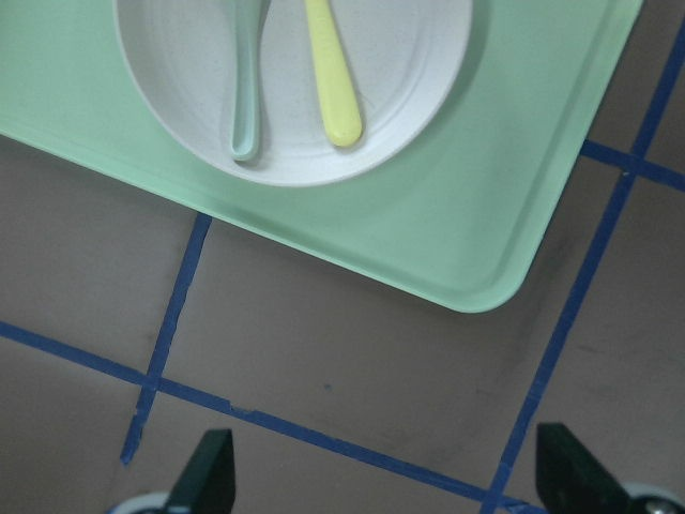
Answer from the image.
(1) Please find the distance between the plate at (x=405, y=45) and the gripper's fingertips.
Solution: Approx. 0.232 m.
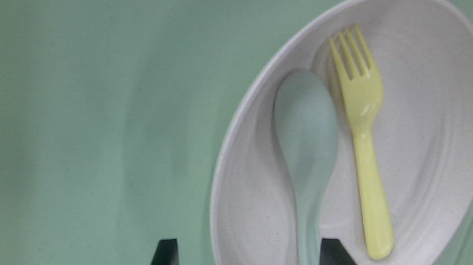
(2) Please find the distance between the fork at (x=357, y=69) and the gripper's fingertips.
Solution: Approx. 0.111 m.
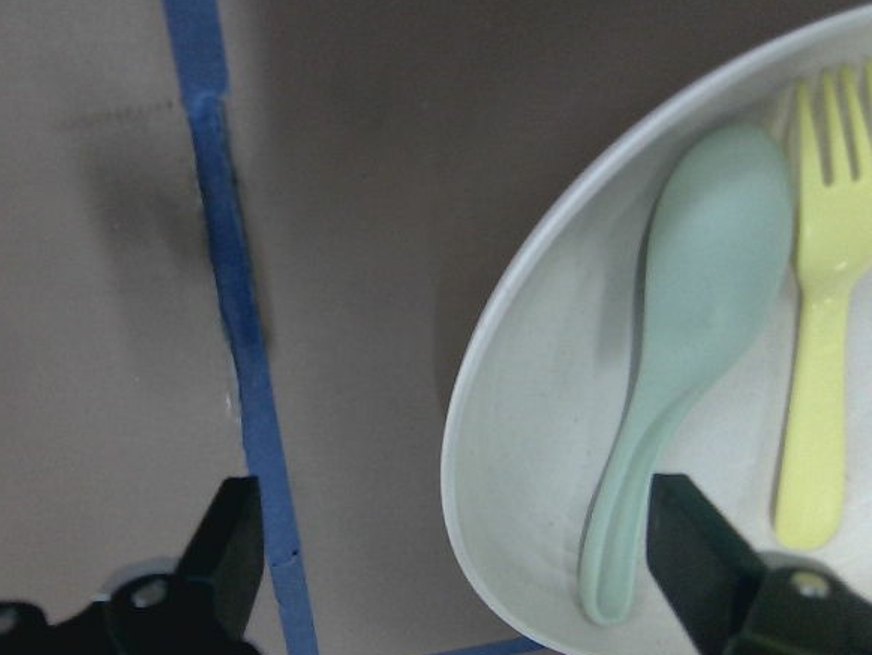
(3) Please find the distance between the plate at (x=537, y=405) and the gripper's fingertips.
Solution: Approx. 0.048 m.
